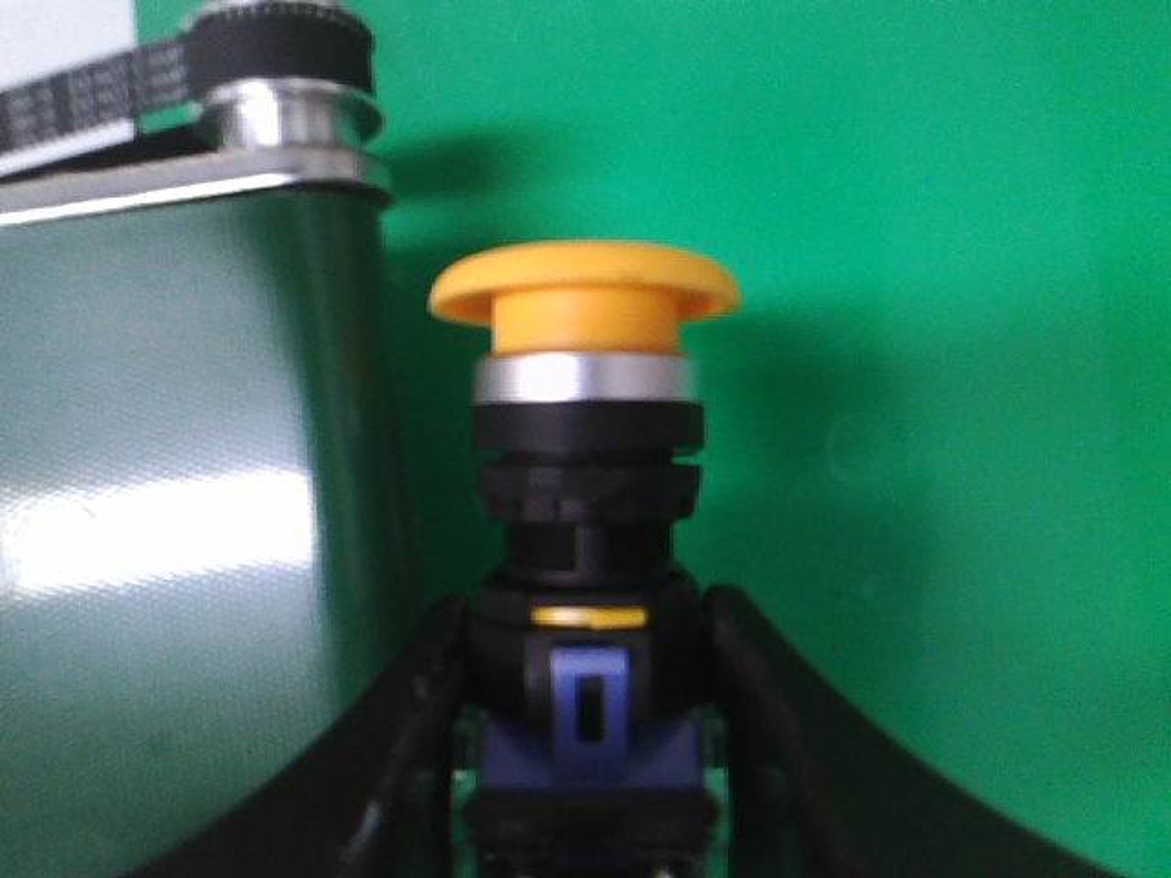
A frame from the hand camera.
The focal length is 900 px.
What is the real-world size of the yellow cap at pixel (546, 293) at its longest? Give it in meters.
0.04 meters
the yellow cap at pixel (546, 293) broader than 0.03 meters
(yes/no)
no
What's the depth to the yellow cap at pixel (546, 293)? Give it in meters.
0.10 meters
